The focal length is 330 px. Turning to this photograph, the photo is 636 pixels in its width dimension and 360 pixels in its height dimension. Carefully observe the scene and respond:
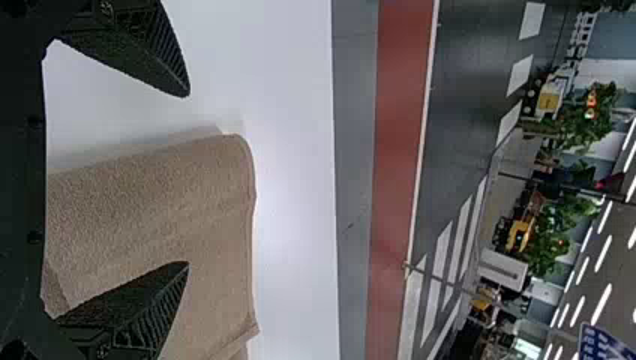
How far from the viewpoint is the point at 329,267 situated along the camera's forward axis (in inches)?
22.43

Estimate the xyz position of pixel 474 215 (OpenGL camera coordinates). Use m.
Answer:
(2.778, -0.649, -5.741)

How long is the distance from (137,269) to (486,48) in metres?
4.51

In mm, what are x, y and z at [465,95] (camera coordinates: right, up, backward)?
(1670, 945, -3658)

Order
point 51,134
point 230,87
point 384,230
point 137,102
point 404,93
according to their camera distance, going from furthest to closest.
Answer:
point 384,230 > point 404,93 > point 230,87 > point 137,102 > point 51,134

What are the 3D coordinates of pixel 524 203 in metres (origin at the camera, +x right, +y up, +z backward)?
(6.478, -0.773, -10.136)

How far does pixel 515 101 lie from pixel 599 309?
16.667 feet

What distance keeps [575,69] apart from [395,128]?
11.31m

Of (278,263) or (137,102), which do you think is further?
(278,263)

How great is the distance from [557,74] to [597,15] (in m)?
3.57

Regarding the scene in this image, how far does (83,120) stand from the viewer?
23.4cm

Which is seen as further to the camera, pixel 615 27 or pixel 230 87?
pixel 615 27

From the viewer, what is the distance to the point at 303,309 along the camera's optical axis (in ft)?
1.77

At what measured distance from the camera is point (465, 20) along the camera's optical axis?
3.10 meters

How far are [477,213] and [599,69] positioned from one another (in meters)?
8.14

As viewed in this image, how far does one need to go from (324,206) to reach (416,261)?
11.595 feet

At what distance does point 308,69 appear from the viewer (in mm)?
403

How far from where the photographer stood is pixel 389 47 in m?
2.15

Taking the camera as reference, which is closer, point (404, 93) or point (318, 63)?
point (318, 63)

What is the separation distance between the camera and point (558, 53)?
29.271ft

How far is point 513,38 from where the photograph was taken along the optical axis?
4826 millimetres

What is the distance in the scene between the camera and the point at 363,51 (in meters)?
1.92

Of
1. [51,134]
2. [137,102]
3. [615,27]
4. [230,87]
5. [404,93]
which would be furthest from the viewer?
[615,27]
